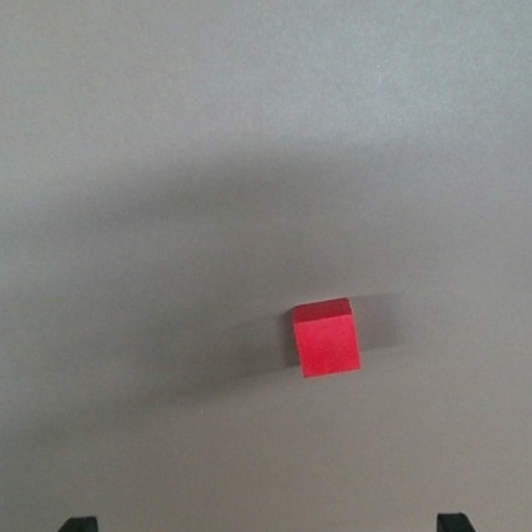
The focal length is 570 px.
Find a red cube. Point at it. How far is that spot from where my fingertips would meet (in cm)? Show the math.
Where the fingertips would meet: at (270, 525), depth ≈ 16.4 cm
Red cube: at (322, 339), depth ≈ 33.6 cm
Forward = object depth - fingertip depth = 33.6 - 16.4 = 17.2 cm
Right of the fingertips ≈ 2.0 cm
Down from the fingertips ≈ -4.7 cm
Total distance = √(forward² + right² + down²) = √(17.2² + 2.0² + (-4.7)²) = 17.9 cm
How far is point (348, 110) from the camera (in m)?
0.33
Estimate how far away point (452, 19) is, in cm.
31.3
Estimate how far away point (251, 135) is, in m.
0.33
